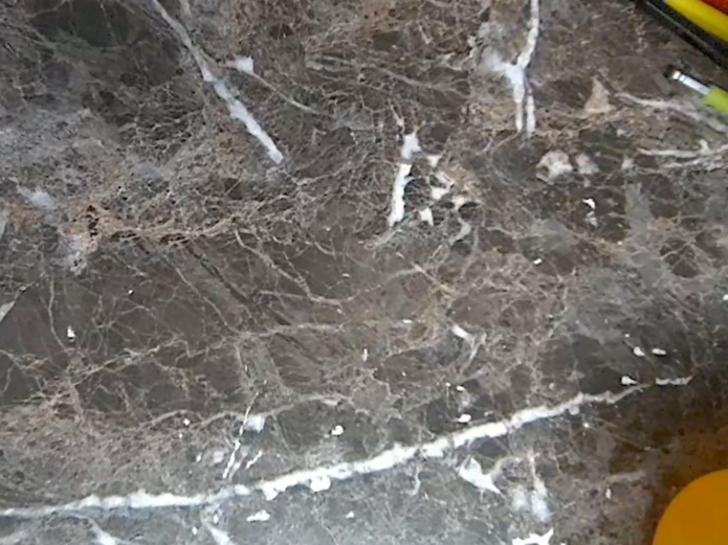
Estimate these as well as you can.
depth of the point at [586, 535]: 323 millimetres
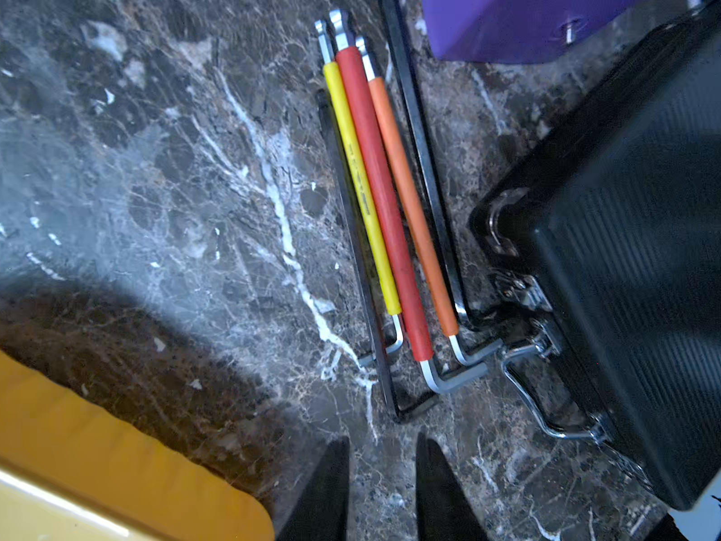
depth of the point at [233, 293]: 178 millimetres
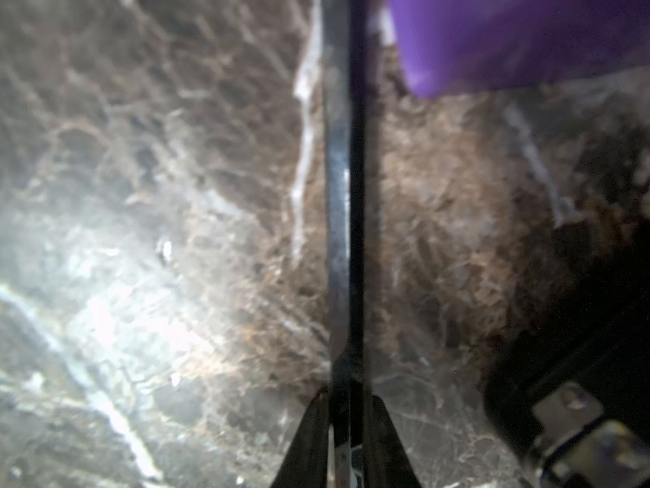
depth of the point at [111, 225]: 76 millimetres
